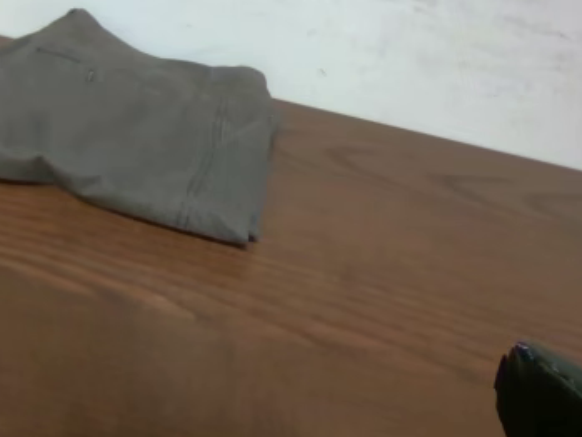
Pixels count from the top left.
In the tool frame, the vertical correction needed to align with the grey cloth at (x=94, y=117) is 7.1cm down.
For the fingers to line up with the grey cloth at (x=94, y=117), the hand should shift 11.9cm left.
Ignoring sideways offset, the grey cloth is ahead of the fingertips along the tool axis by 33.9cm.
